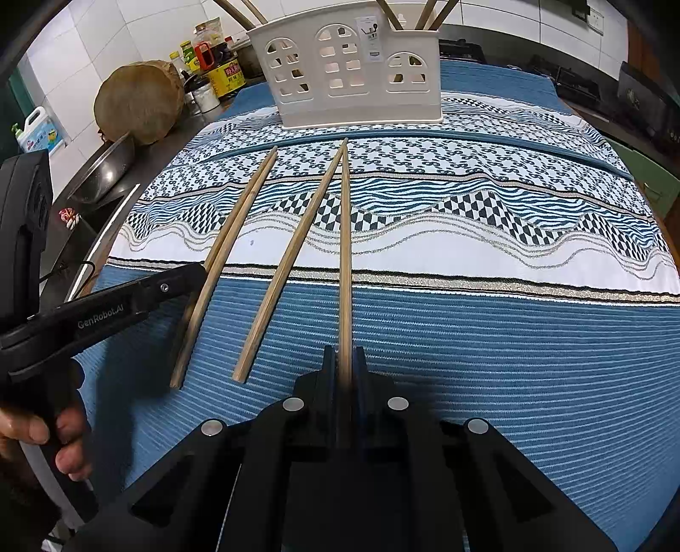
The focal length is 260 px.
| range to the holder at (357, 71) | 192 millimeters |
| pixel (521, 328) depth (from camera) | 116 millimeters |
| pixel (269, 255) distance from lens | 177 millimeters |
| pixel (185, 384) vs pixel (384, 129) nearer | pixel (185, 384) |
